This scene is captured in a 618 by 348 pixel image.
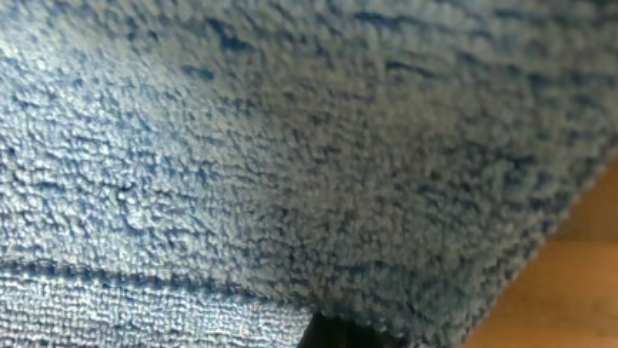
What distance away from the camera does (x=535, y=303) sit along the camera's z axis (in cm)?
9.2

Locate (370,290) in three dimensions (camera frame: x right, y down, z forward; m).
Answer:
(0.012, 0.023, 0.090)

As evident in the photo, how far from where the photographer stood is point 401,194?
0.266 ft

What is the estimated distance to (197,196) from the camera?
0.273ft

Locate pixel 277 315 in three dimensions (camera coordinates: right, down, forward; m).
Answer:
(-0.006, 0.028, 0.093)

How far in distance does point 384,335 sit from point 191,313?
3.9 centimetres

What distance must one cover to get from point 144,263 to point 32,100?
0.03 metres

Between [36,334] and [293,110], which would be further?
[36,334]

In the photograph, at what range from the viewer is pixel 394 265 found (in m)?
0.09

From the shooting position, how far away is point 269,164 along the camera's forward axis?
0.08m

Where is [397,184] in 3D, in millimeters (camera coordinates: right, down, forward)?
(16, 2, 80)

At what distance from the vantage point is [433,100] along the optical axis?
7.2 centimetres

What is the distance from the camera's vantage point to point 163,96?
76mm

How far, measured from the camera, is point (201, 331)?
0.10m

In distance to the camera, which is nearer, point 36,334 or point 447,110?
point 447,110

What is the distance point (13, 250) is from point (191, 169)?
0.04m

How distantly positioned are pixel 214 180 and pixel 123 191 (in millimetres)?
17

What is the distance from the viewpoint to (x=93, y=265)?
9.0 cm

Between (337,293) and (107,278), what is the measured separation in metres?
0.04

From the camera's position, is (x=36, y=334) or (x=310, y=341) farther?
(x=36, y=334)

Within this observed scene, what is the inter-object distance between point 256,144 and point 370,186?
21mm
